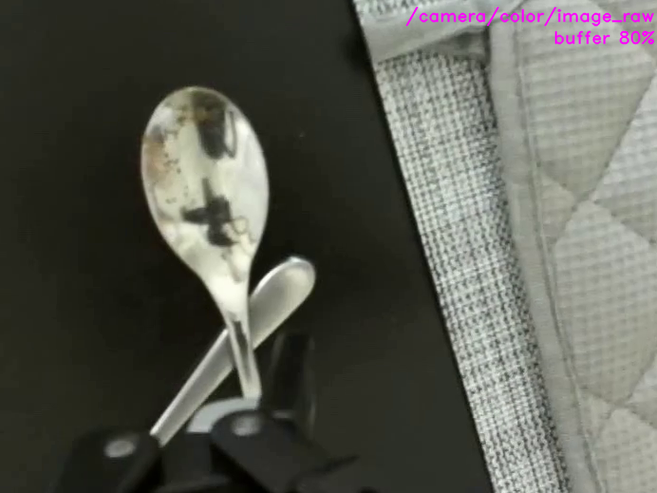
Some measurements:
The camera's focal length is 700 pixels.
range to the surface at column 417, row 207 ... 0.22 m.
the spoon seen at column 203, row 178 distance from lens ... 0.19 m.
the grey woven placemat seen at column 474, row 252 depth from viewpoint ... 0.23 m.
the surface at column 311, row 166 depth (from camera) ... 0.21 m.
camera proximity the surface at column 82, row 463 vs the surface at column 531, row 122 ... The surface at column 82, row 463.
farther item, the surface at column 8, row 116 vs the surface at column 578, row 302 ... The surface at column 578, row 302.
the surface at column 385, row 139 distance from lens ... 0.22 m.
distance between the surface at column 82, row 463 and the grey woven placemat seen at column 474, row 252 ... 0.15 m.
